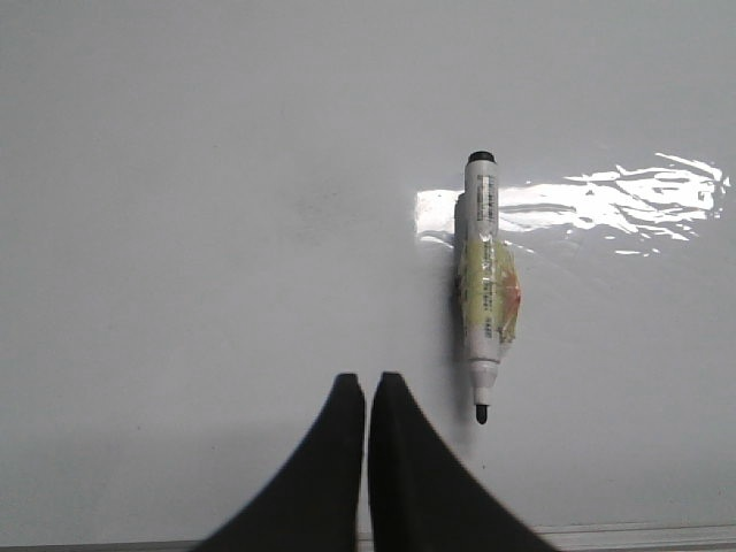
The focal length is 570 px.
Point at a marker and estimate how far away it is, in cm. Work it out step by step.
Pixel: (487, 273)
Endpoints: (476, 152), (497, 374)
Span in pixels = √((497 − 476)² + (374 − 152)²) = 223 px
Physical span ≈ 10.6 cm
Distance from the camera = focal length × physical span ÷ span in pixels = 570 × 10.6 ÷ 223 = 27.1 cm
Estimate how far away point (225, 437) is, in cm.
25.5
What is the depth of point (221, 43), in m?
0.341
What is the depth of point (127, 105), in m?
0.325
